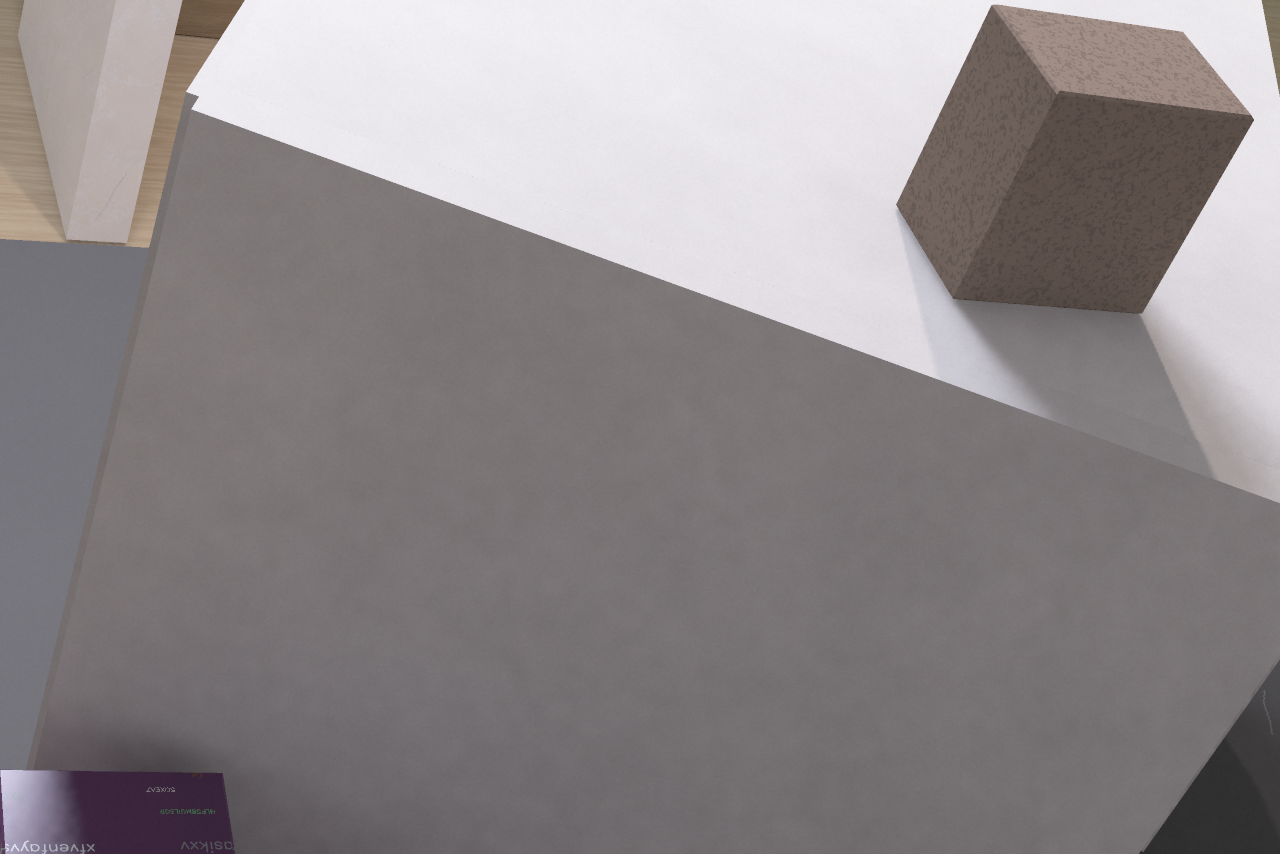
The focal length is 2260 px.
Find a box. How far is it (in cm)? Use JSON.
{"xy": [1070, 161], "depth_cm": 56.9}
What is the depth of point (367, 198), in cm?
55.1
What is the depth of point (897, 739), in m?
0.63
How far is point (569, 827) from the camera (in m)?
0.67
